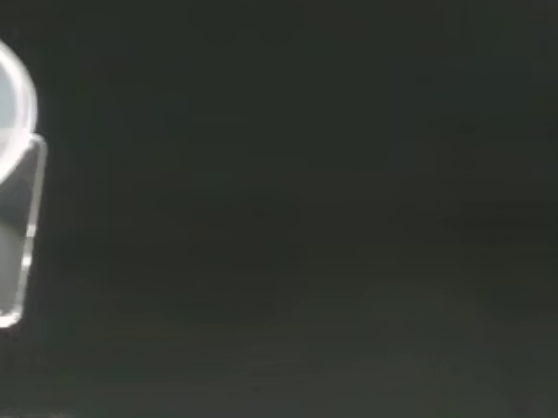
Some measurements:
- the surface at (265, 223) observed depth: 575 millimetres
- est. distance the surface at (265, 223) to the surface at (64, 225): 106 millimetres
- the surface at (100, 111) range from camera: 622 millimetres
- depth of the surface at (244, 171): 600 millimetres
